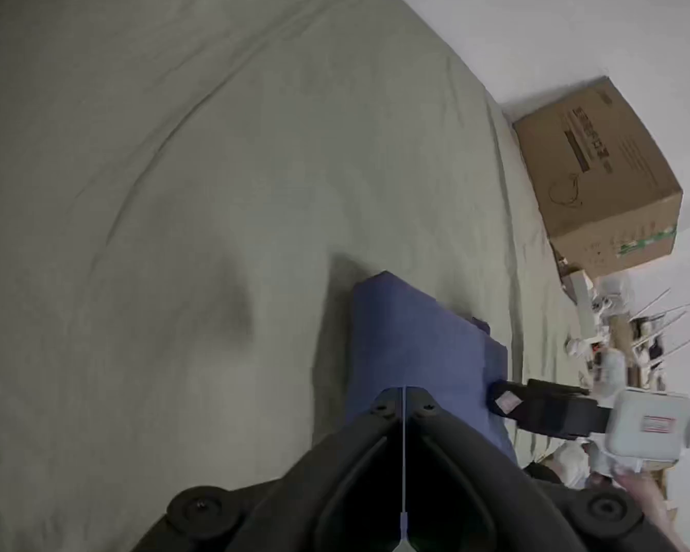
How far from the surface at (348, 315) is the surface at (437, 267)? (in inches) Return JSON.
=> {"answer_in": 5.8}
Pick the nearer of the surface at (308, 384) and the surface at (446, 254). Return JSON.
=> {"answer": "surface at (308, 384)"}
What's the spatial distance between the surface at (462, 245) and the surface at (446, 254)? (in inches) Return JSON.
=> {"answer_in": 2.1}
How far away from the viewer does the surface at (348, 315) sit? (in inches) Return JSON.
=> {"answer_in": 9.2}
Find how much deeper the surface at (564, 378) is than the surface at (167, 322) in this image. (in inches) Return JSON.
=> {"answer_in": 16.4}
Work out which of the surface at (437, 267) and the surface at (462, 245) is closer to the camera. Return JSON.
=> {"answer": "surface at (437, 267)"}
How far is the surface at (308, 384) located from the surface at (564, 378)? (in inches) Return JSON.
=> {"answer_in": 27.9}
